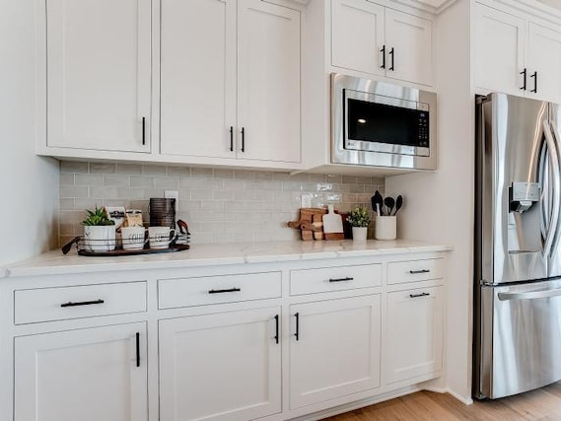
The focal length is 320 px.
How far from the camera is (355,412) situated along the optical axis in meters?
1.82

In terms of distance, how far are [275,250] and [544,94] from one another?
7.01ft

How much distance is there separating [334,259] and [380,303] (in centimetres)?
40

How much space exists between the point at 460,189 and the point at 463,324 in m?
0.81

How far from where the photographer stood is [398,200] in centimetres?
231

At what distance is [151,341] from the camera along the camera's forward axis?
4.45 ft

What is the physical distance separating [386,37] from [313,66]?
520 millimetres

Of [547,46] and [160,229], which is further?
[547,46]

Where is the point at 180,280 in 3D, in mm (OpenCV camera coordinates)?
(-431, 305, 1392)

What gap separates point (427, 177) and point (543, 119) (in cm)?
73

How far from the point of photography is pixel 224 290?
1448 millimetres

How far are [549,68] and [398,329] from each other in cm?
206

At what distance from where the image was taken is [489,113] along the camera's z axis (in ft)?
5.79

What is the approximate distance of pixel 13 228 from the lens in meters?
1.29

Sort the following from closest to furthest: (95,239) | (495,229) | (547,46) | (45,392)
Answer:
(45,392)
(95,239)
(495,229)
(547,46)

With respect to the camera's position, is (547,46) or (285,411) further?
(547,46)

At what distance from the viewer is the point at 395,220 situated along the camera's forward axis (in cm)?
229

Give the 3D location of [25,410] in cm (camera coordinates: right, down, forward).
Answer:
(-96, 76, 123)

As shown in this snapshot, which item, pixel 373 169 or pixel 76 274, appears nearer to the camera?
pixel 76 274

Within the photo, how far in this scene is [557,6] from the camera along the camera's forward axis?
310 centimetres

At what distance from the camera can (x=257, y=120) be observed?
1864 millimetres

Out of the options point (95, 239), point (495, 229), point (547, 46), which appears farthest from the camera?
point (547, 46)

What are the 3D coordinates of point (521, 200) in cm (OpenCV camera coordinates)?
(142, -6, 182)
